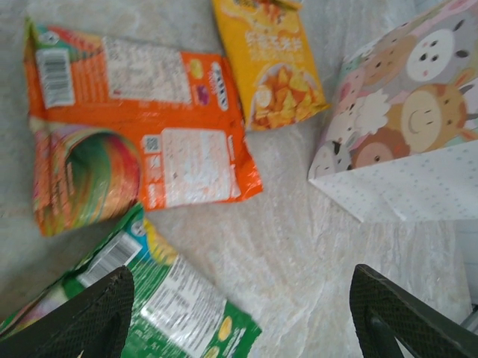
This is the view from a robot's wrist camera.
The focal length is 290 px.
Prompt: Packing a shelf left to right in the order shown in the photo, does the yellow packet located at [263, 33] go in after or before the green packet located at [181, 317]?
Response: after

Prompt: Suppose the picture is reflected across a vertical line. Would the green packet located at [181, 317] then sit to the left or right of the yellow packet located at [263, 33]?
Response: right

